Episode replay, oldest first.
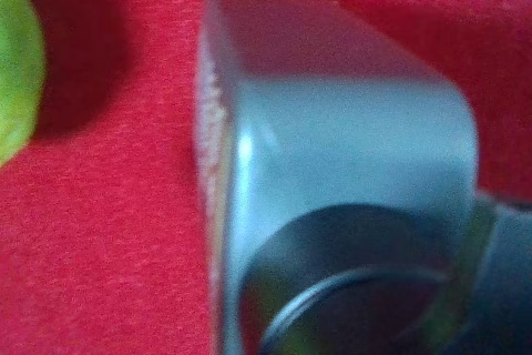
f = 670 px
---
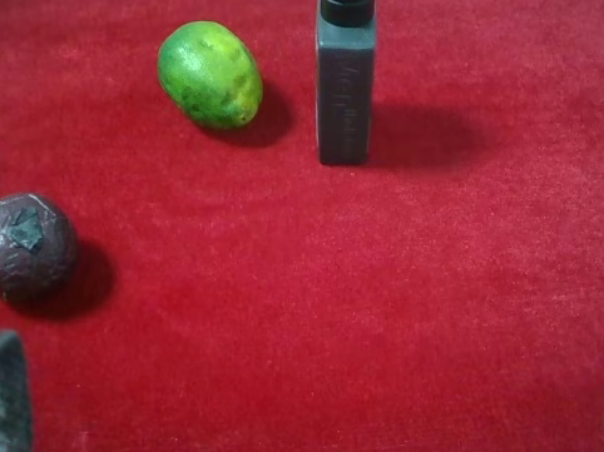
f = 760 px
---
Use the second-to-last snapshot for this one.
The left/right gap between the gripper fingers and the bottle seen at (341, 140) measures 1.2 cm right.
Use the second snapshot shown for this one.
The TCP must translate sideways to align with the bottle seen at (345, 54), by 3.4 cm right.
